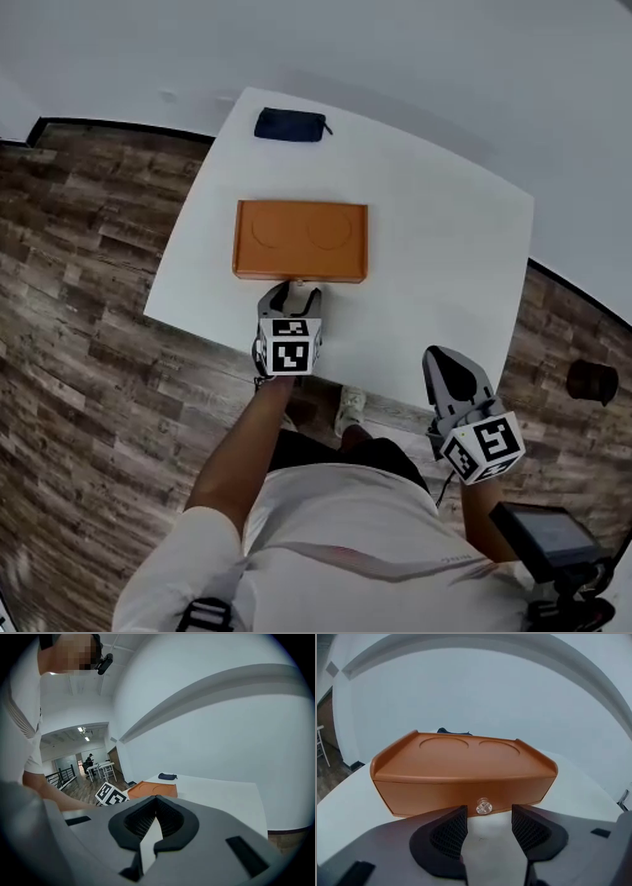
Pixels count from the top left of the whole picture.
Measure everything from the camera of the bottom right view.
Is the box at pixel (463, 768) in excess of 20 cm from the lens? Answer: No
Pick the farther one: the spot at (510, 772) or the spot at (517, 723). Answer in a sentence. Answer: The spot at (517, 723) is the farther one.
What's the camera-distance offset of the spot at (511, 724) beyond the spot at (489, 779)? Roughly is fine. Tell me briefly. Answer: Roughly 54 cm farther from the camera.
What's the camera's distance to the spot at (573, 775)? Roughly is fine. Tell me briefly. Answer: Roughly 29 cm.
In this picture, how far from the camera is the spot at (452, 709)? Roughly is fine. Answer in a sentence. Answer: That's 66 cm.
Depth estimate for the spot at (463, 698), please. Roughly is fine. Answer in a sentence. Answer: Its depth is about 61 cm.
